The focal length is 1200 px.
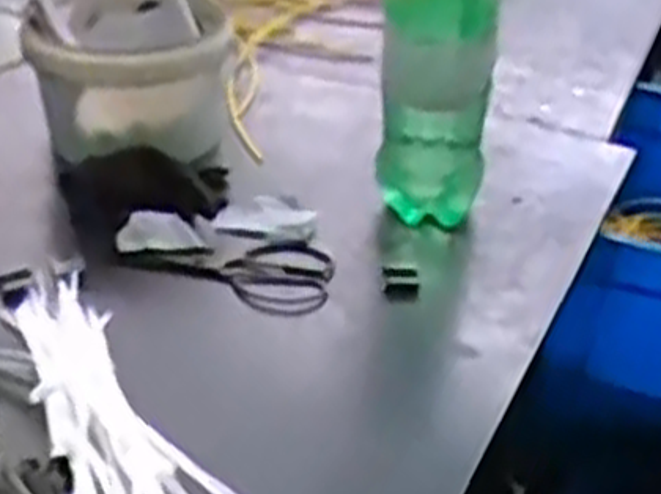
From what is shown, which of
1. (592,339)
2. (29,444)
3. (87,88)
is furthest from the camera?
(592,339)

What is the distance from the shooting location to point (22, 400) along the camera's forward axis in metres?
0.854

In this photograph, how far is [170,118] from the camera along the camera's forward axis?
106.7 centimetres

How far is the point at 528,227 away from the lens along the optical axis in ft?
3.433

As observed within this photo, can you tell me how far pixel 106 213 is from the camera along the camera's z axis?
1000mm

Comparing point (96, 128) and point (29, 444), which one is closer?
point (29, 444)

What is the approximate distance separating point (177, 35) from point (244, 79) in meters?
0.128

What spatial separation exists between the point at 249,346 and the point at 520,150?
0.331 meters

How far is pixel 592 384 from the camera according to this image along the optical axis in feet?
3.865

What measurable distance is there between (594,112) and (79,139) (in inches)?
19.79

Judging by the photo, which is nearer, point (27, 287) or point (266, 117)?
point (27, 287)

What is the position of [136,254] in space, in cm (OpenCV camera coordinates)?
(-16.0, 0.6, 100.6)

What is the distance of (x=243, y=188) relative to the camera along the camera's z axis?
3.615 feet

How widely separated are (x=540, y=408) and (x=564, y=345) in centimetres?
6.9

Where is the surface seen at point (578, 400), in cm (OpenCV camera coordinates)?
(24.7, 15.3, 118.4)

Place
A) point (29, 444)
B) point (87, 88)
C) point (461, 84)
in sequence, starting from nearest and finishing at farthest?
point (29, 444)
point (461, 84)
point (87, 88)

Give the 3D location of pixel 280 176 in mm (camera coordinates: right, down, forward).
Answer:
(-45, -63, 1097)

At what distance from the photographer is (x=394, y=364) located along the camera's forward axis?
0.984 metres

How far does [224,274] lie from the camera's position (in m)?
1.002

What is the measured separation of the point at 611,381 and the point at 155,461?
52.3cm

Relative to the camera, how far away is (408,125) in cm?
99.4

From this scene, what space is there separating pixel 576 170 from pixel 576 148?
46mm

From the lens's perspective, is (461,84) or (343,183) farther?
(343,183)
